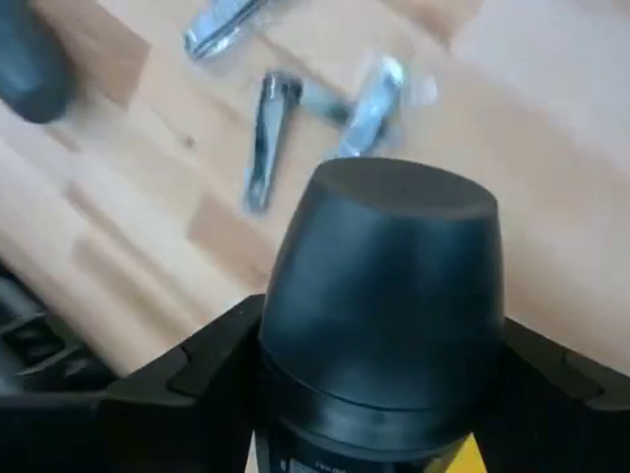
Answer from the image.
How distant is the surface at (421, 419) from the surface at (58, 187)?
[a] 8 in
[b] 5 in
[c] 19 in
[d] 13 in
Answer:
[d]
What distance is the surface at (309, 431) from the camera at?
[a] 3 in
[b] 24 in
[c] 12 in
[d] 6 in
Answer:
[a]
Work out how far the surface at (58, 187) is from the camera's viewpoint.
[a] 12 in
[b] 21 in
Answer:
[a]
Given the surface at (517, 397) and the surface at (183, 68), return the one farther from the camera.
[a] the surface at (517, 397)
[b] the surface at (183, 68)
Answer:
[b]
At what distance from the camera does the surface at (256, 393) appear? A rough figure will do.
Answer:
3 in
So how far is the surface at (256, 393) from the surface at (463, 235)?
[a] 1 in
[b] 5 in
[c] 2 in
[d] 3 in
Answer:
[c]
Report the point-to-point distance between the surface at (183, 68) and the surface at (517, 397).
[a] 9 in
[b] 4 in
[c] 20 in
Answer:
[a]
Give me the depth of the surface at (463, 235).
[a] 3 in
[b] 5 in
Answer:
[a]
